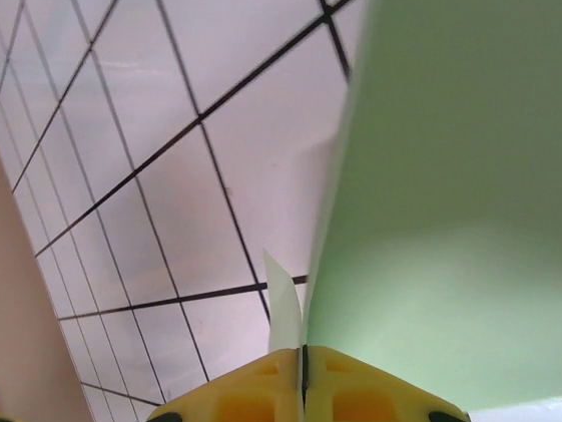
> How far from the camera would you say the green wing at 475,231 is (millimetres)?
approximately 128 millimetres
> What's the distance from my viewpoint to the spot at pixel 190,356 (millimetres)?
approximately 307 millimetres
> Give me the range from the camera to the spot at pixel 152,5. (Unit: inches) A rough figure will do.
approximately 9 inches
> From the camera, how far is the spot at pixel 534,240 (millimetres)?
approximately 117 millimetres
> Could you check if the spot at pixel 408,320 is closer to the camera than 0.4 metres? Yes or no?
yes
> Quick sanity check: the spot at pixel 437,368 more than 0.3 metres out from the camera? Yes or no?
no
